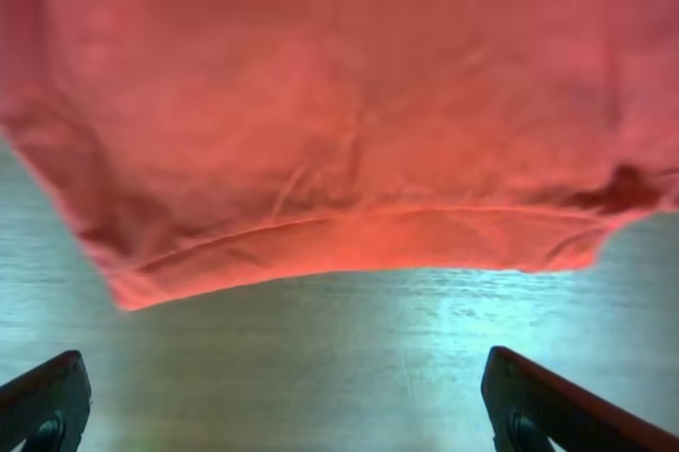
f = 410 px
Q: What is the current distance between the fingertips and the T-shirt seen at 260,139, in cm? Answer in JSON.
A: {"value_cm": 10.5}
